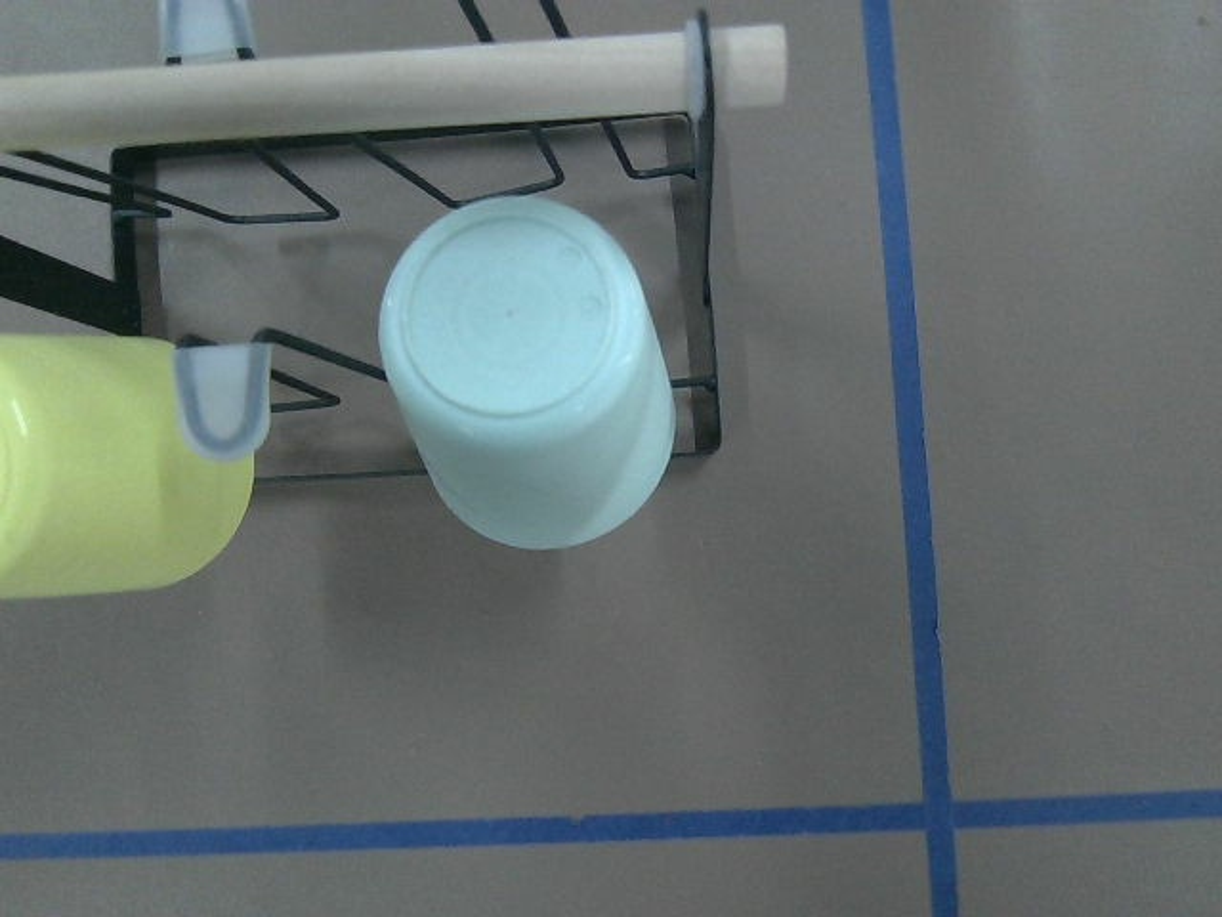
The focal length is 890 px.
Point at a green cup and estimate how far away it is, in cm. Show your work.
Position in the image: (537, 392)
Edges: (402, 419), (654, 328)
Apparent size = sqrt((654 - 402)^2 + (419 - 328)^2) = 268 px
Actual size ≈ 5.8 cm
Depth = focal length * actual size / apparent size = 890 * 5.8 / 268 = 19.3 cm
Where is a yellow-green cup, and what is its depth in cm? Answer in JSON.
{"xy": [96, 469], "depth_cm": 20.5}
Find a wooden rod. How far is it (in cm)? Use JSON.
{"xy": [384, 86], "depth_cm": 17.2}
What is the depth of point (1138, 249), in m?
0.329
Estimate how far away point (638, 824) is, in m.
0.336
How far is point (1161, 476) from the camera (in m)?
0.325
